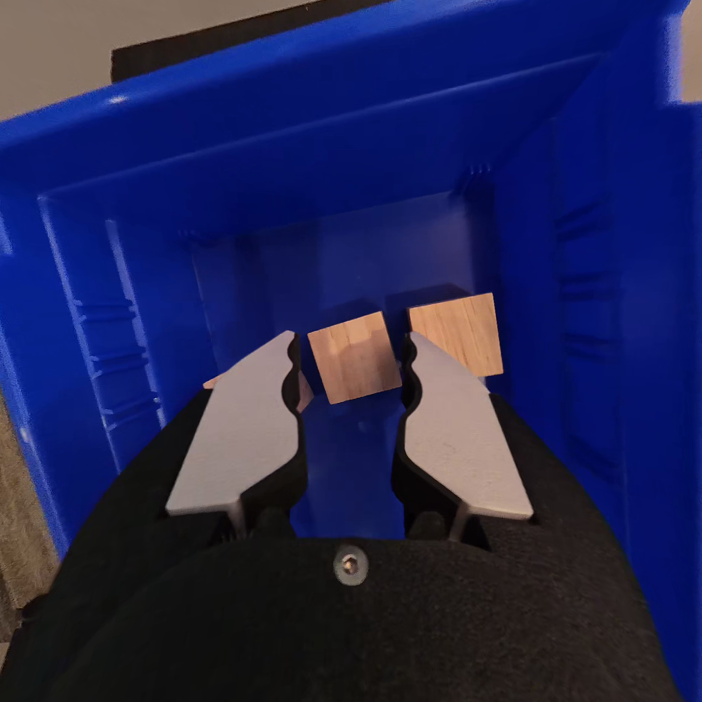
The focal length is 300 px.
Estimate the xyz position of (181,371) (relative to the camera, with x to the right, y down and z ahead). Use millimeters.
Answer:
(-96, 12, 172)

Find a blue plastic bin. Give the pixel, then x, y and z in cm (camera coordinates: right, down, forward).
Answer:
(267, 149), at (-3.1, -7.4, 11.2)

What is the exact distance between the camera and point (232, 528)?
6.3 cm

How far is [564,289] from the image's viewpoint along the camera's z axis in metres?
0.123

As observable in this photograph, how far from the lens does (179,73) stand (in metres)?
0.082

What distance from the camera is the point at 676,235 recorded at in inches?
3.09

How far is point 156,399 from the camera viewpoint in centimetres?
15.6

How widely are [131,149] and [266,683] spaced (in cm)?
14.1

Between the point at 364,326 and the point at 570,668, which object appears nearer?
the point at 570,668

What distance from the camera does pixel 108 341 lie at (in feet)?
0.445

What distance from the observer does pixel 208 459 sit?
0.070m

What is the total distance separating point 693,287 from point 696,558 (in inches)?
3.07

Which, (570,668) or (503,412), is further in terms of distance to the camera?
(503,412)

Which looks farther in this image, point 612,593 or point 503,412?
point 503,412

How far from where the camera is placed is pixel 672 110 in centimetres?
7.5

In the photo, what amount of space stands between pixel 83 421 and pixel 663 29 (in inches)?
8.60

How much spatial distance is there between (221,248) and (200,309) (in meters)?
0.041

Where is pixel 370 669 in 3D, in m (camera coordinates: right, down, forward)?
(0.003, 0.041, 0.039)

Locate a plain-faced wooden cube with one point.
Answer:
[355,356]
